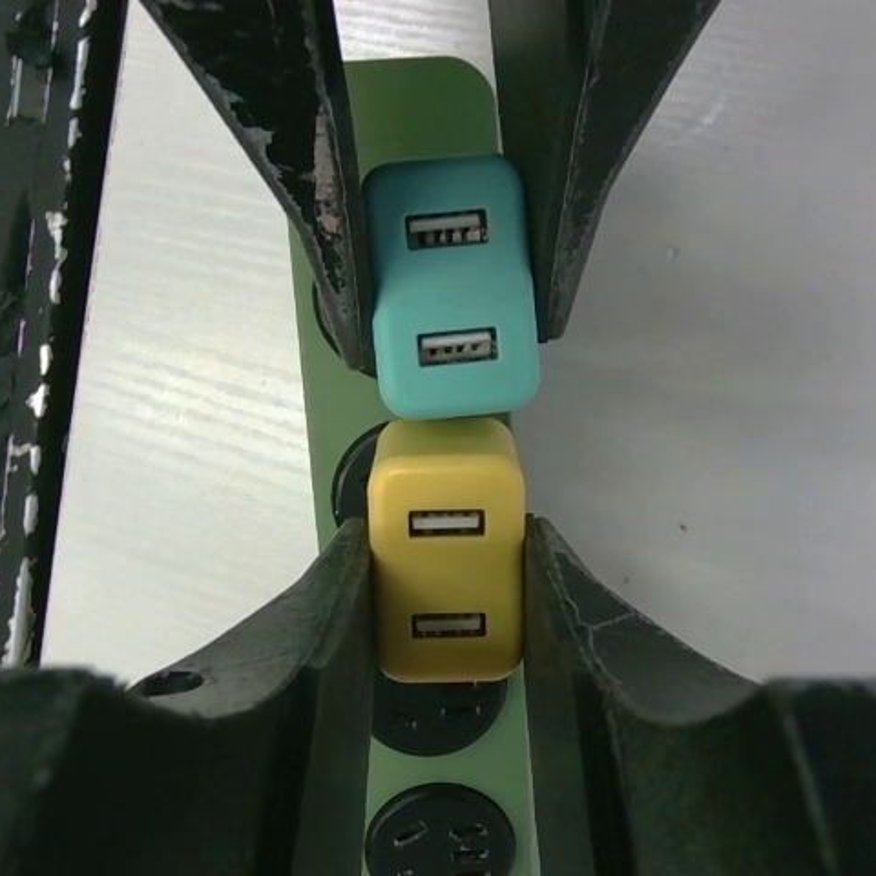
Is the teal USB plug near (x=453, y=323) wider than 40 millimetres in width?
A) Yes
B) No
B)
i want the green strip near (x=420, y=99) where the teal USB plug near (x=453, y=323) is. how far left/right, up/down and forward/back in camera terms?
A) right by 7 millimetres / down by 52 millimetres / back by 40 millimetres
B) right by 7 millimetres / up by 52 millimetres / back by 40 millimetres
A)
Hey, in this wrist-cam shot, is the teal USB plug near (x=453, y=323) down or up from the yellow USB plug near (x=448, y=484)?
A) down
B) up
B)
